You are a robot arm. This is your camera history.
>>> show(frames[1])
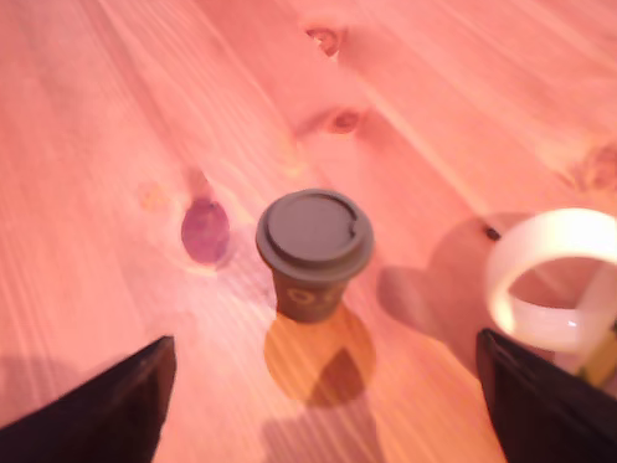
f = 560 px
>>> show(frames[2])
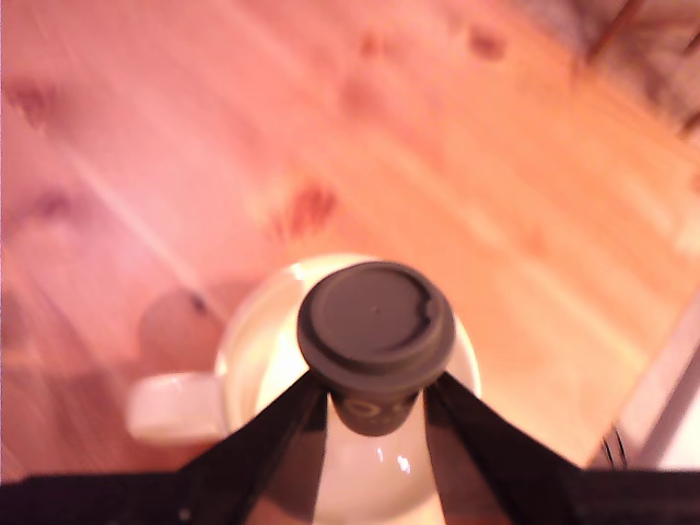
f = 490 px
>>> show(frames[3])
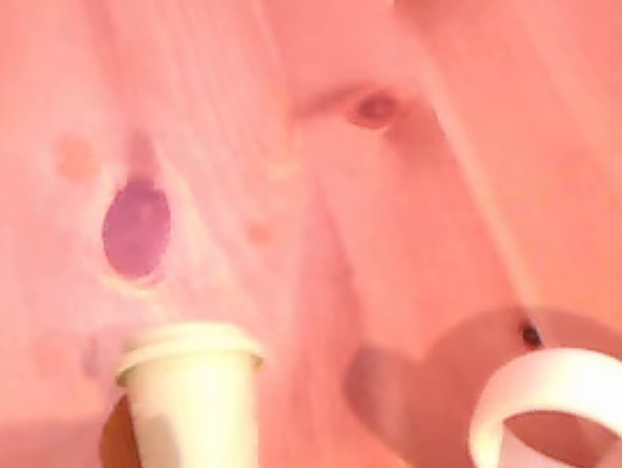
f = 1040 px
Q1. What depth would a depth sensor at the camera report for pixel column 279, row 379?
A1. 10.7 inches

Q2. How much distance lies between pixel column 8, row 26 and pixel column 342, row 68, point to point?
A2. 4.2 inches

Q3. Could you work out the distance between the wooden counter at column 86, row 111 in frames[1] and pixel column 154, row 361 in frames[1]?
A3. 7.1 inches

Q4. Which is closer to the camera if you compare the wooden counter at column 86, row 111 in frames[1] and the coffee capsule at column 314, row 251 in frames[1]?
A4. the coffee capsule

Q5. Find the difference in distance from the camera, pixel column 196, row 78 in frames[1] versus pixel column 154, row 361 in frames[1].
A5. 6.5 inches

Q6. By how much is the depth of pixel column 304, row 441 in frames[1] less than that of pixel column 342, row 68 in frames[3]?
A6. 6.7 inches

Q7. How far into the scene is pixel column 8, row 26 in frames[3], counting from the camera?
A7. 12.5 inches

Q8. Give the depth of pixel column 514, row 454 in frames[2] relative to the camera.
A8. 3.2 inches

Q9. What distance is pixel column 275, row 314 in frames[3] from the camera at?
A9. 11.1 inches

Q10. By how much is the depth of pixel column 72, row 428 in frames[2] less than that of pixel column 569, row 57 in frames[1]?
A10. 4.3 inches

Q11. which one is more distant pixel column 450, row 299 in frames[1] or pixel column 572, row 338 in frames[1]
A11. pixel column 450, row 299 in frames[1]

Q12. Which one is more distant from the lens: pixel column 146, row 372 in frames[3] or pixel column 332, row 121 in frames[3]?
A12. pixel column 332, row 121 in frames[3]

